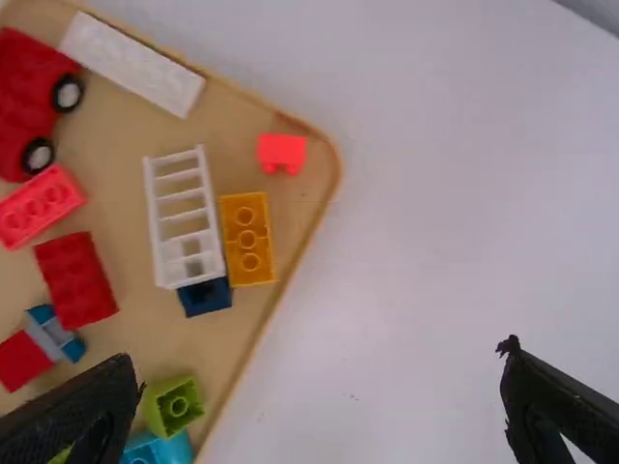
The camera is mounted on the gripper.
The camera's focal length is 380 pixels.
If the gripper moves left in the camera's view, relative to the orange-yellow studded brick seen at (x=250, y=239) is it heading toward it or away from it? Answer in JSON.
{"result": "toward it"}
Sharing only one half of the picture, left or right, which half would mostly leave out the dark blue block seen at (x=204, y=299)? Answer in JSON.
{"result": "right"}
Would turning the camera right swing it away from or toward the tan tray seen at (x=126, y=226)? Answer in JSON.
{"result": "away from"}
